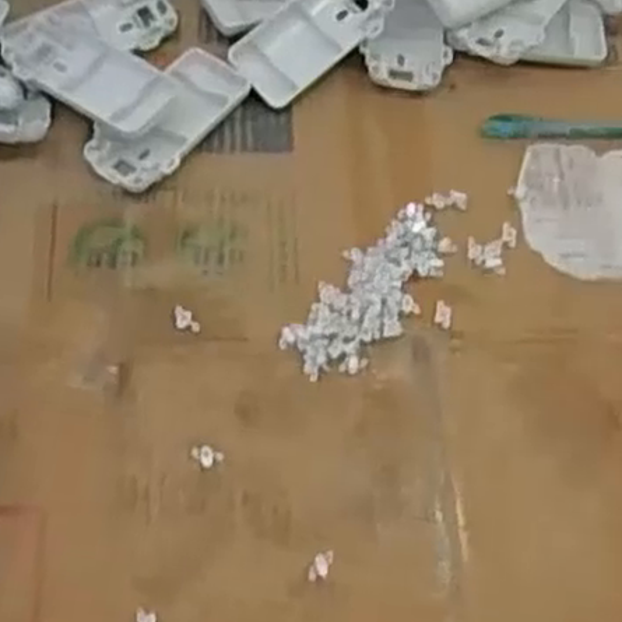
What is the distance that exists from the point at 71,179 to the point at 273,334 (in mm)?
137

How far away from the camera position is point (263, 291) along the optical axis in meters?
0.526

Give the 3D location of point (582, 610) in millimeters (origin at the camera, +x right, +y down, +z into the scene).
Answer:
(120, 131, 477)

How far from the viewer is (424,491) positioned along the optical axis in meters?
0.490

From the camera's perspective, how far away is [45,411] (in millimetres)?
496

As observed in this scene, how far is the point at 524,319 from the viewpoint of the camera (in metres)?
0.529

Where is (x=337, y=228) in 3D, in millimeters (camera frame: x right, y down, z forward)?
(14, -43, 543)

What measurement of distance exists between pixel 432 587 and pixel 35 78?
322mm

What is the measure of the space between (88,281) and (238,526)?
0.467ft

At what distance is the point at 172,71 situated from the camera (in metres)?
0.564

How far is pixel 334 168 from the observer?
1.832ft

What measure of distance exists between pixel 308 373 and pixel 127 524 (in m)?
0.107

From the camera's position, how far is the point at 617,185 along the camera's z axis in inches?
22.30

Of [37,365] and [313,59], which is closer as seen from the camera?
[37,365]

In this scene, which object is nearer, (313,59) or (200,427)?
(200,427)

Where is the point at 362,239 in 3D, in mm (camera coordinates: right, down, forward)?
(27, -37, 540)

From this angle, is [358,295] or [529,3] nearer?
[358,295]

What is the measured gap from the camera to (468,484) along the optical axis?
19.37 inches

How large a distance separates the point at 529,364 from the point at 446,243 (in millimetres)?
75

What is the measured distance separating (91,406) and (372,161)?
0.197 metres

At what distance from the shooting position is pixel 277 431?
1.630 feet
